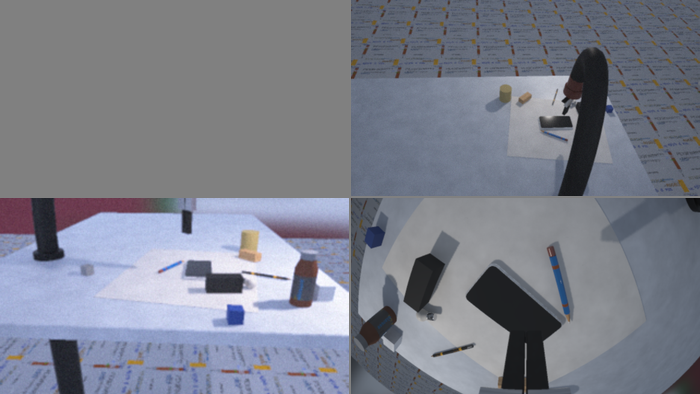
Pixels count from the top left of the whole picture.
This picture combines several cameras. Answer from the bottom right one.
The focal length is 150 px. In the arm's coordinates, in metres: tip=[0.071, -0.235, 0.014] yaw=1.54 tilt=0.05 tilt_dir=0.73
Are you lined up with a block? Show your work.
Block: pixel (422, 281)
Where the gripper would land: (523, 292)
Error right in the image ~ -0.134 m
Error up in the image ~ 0.030 m
Image right, in the arm's axes = (cos(yaw), sin(yaw)) = (cos(1.54), sin(1.54)) = (0.031, 1.000)
Image up, in the arm's axes = (-sin(yaw), cos(yaw)) = (-1.000, 0.031)
Move = error right * image right + error up * image up = -0.134 * (0.031, 1.000) + 0.030 * (-1.000, 0.031) = (-0.034, -0.133) m
Goal = tip + move = (0.071, -0.235) + (-0.034, -0.133) = (0.037, -0.368) m
Length of the move = sqrt((-0.034)**2 + (-0.133)**2) = 0.137 m
Lined up (within 0.02 m)? 0.137 >= 0.02, so no
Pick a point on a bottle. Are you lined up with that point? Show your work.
Bottle: pixel (376, 327)
Where the gripper would land: (523, 292)
Error right in the image ~ -0.271 m
Error up in the image ~ -0.045 m
Image right, in the arm's axes = (cos(yaw), sin(yaw)) = (cos(1.54), sin(1.54)) = (0.031, 1.000)
Image up, in the arm's axes = (-sin(yaw), cos(yaw)) = (-1.000, 0.031)
Move = error right * image right + error up * image up = -0.271 * (0.031, 1.000) + (-0.045) * (-1.000, 0.031) = (0.037, -0.272) m
Goal = tip + move = (0.071, -0.235) + (0.037, -0.272) = (0.108, -0.507) m
Length of the move = sqrt(0.037**2 + (-0.272)**2) = 0.275 m
Lined up (within 0.02 m)? 0.275 >= 0.02, so no
